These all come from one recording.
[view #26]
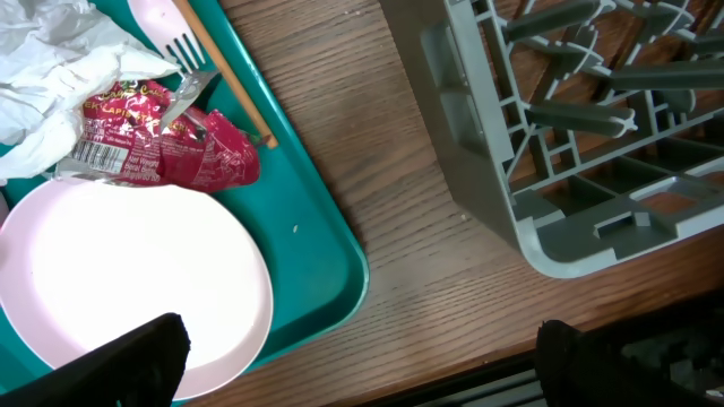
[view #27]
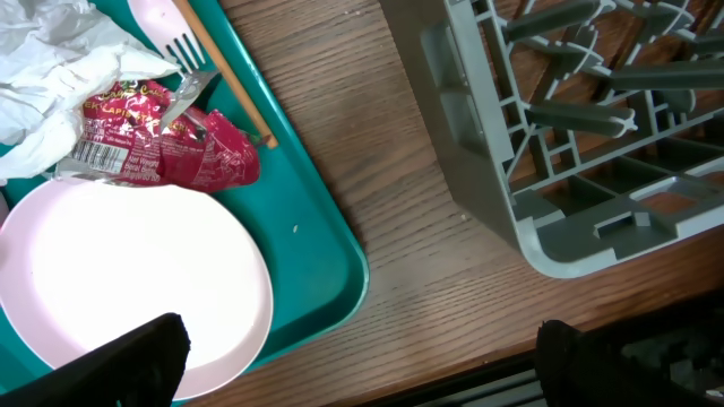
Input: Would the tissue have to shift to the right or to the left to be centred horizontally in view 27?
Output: right
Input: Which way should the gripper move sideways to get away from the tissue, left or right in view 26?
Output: right
